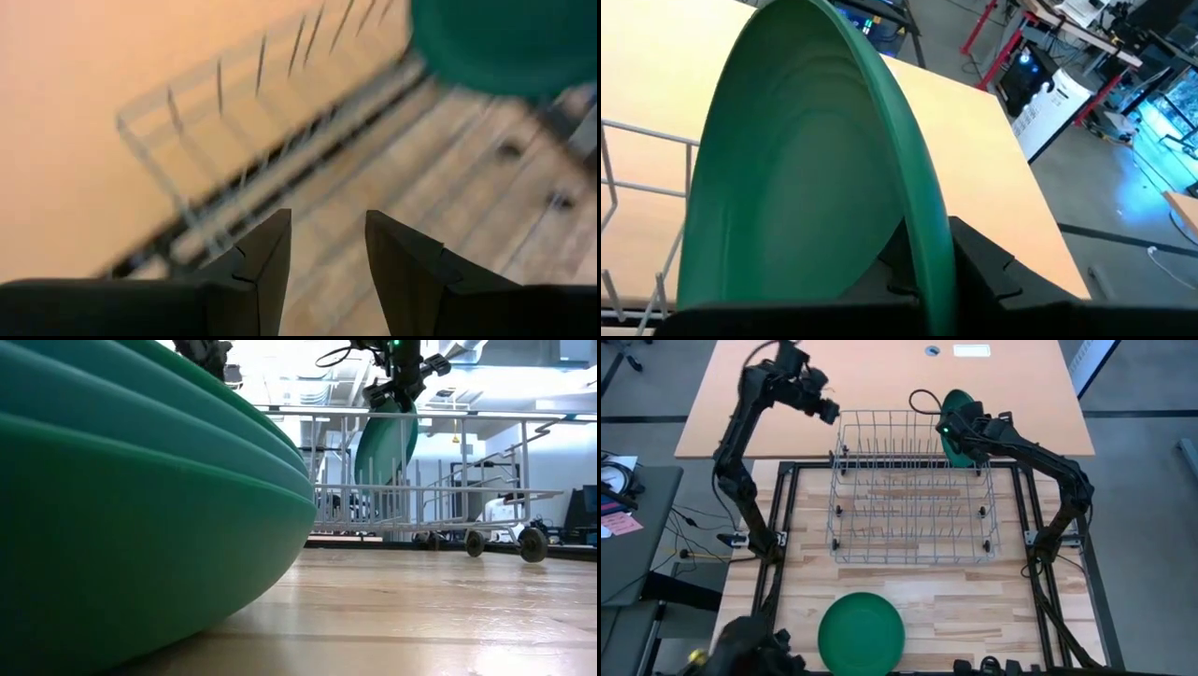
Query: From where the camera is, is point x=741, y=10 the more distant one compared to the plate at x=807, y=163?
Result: Yes
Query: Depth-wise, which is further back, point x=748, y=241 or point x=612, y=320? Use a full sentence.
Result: Out of point x=748, y=241 and point x=612, y=320, the one further from the camera is point x=612, y=320.
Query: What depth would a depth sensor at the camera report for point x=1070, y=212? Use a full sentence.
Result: The estimated depth of point x=1070, y=212 from the camera is 2.193 m.
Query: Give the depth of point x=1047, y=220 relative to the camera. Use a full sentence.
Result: The distance from the camera to point x=1047, y=220 comes out to 0.748 m.
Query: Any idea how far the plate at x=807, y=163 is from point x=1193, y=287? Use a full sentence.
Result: Measured in 3D, the distance from the plate at x=807, y=163 to point x=1193, y=287 is 2.958 m.
